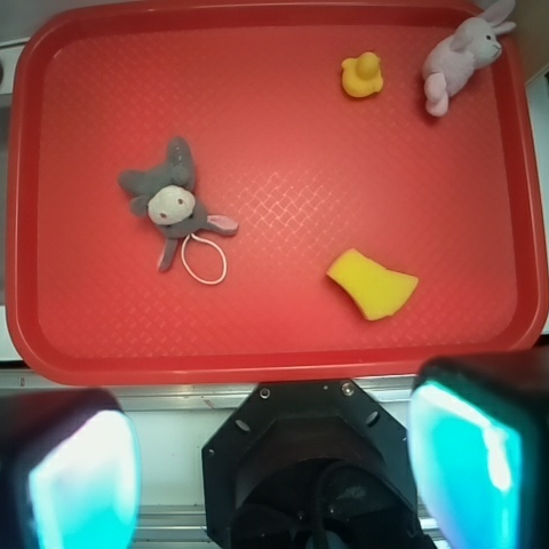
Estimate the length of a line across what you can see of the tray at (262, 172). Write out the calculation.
Physical span: about 40.0 cm
Opposite edges: (9, 195), (537, 187)
Span in pixels = sqrt((537 - 9)^2 + (195 - 187)^2) = 528 px
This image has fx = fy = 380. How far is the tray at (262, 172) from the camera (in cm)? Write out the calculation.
Depth = focal length * physical span / span in pixels = 380 * 40.0 / 528 = 28.8 cm
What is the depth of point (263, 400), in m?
0.262
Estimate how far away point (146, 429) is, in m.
0.274
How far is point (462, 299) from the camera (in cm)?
28.5
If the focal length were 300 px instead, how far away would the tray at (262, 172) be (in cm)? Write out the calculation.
Depth = focal length * physical span / span in pixels = 300 * 40.0 / 528 = 22.7 cm
